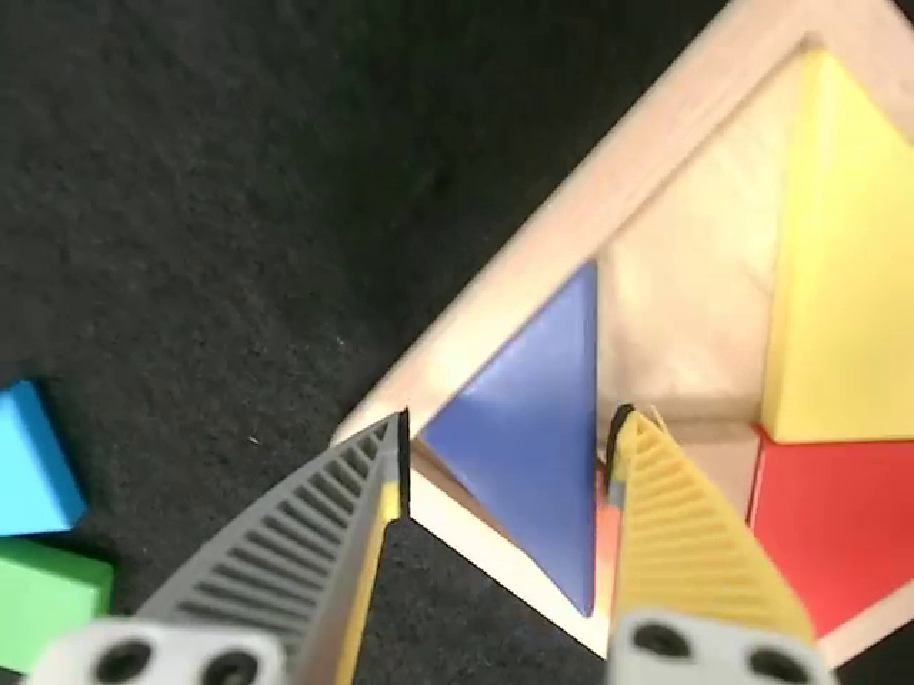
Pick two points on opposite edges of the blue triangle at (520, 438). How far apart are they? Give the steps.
True size: about 3.3 cm
Edge pixels: (423, 437), (594, 439)
Size in pixels = sqrt((594 - 423)^2 + (439 - 437)^2) = 171 px
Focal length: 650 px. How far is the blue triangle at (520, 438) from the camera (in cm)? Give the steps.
Depth = focal length * true size / size in pixels = 650 * 3.3 / 171 = 12.5 cm
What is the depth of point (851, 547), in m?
0.129
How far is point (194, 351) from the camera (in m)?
0.132
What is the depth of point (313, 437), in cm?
13.8
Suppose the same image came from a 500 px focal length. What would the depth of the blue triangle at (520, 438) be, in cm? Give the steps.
Depth = focal length * true size / size in pixels = 500 * 3.3 / 171 = 9.6 cm
